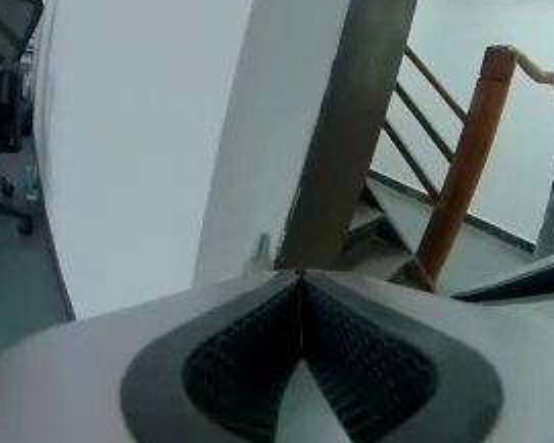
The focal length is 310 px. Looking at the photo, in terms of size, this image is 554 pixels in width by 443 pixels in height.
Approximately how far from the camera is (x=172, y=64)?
249 mm

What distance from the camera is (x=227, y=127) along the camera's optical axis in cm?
21.4

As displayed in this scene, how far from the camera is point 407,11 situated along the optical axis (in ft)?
0.91

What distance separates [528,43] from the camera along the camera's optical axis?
1.78 metres

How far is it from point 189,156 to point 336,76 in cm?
15.0

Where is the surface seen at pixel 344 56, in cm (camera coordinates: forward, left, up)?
(24.7, -6.2, 14.9)

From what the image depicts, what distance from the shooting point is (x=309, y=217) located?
343 millimetres

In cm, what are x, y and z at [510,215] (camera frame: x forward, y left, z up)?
(236.5, -202.9, -6.8)

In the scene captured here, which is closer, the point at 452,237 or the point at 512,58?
the point at 512,58

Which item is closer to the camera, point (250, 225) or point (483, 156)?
point (250, 225)

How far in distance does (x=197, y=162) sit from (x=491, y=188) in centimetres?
293.1

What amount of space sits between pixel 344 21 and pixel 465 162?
136.9cm

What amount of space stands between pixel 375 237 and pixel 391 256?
0.17 metres

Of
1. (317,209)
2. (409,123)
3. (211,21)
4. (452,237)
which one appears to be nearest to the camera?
(211,21)

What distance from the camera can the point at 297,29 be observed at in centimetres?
20.0

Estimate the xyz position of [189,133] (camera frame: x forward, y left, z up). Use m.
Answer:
(0.244, 0.074, 0.070)

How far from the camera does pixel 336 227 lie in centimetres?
39.9

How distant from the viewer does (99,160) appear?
461 mm

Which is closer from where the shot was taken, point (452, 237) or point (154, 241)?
point (154, 241)

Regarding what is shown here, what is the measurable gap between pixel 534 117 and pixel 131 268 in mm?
2910

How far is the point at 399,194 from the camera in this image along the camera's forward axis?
296.3cm

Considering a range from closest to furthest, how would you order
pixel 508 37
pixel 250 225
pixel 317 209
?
pixel 250 225 < pixel 317 209 < pixel 508 37

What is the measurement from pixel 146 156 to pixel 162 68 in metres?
0.10
